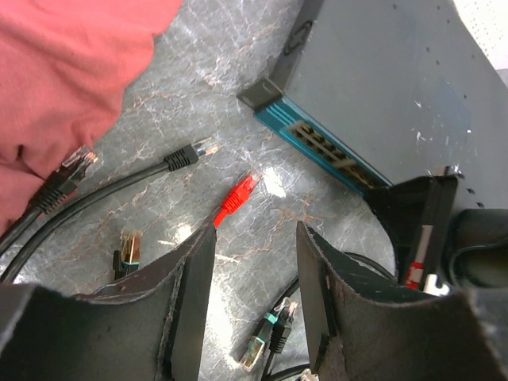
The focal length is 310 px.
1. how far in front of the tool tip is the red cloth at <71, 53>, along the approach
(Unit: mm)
I'd say 78 mm.
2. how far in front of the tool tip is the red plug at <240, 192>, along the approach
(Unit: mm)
I'd say 76 mm.
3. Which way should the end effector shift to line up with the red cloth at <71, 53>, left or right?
Left, judging by the image.
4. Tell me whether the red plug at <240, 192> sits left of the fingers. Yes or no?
Yes.
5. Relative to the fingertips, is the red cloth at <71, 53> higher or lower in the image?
The red cloth at <71, 53> is higher in the image.
